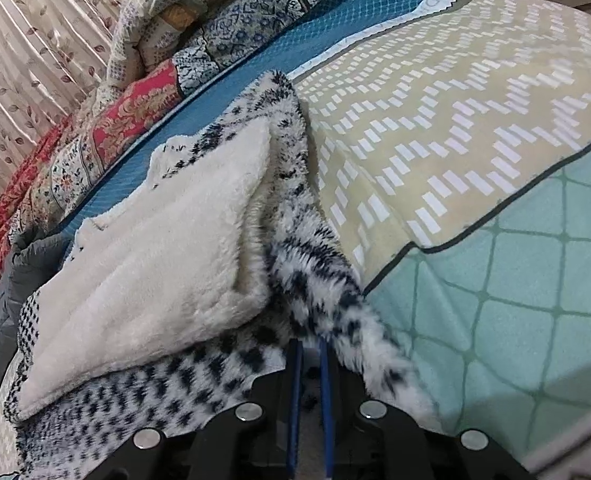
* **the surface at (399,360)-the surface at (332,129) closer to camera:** the surface at (399,360)
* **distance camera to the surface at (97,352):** 0.16 m
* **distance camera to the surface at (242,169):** 0.16 m
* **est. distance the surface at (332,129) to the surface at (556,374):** 0.18 m
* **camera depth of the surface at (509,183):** 0.11 m
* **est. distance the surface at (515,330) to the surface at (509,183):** 0.06 m
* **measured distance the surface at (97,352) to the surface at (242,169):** 0.14 m
